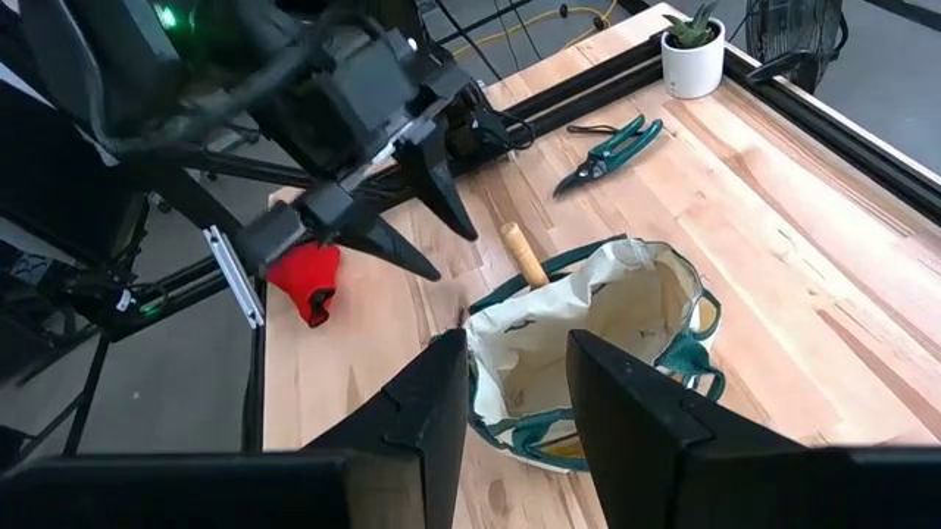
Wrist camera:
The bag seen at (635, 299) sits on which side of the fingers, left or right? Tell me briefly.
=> Right, judging by the image.
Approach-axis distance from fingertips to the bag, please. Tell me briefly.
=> Approximately 265 millimetres.
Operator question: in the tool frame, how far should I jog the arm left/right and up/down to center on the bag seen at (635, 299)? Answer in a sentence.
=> It's 118 millimetres right and 111 millimetres down in the gripper's frame.
